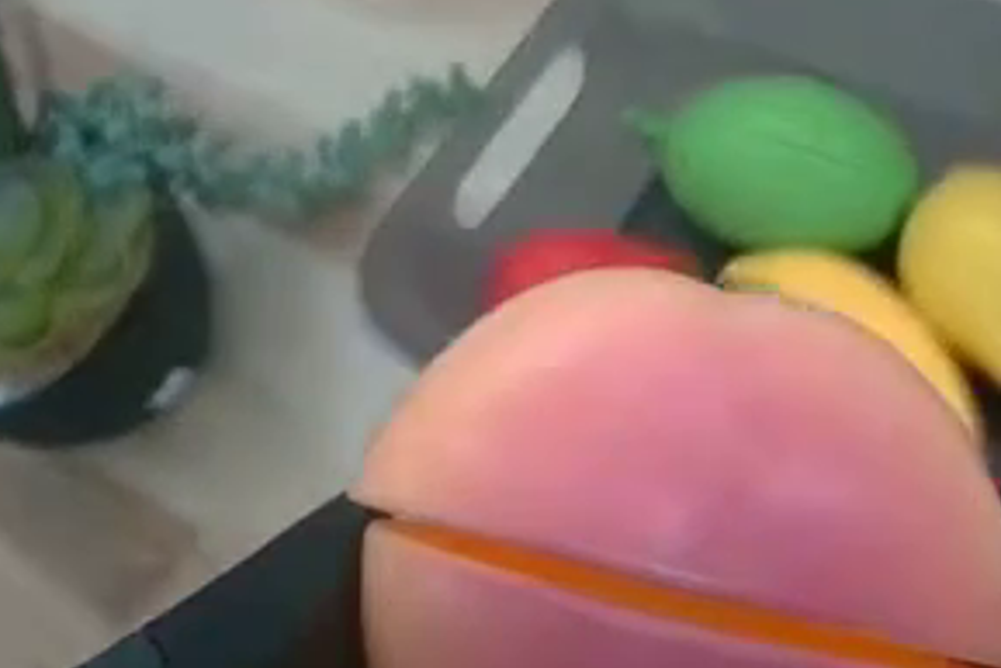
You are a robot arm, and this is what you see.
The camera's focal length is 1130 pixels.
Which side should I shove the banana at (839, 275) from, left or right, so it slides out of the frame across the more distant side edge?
Right.
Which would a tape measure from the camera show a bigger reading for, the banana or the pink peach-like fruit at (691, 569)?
The banana.
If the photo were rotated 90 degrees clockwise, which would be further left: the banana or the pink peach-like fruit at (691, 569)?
The pink peach-like fruit.
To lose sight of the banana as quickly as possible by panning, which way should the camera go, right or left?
Left.
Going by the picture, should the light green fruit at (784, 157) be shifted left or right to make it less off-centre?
Left.
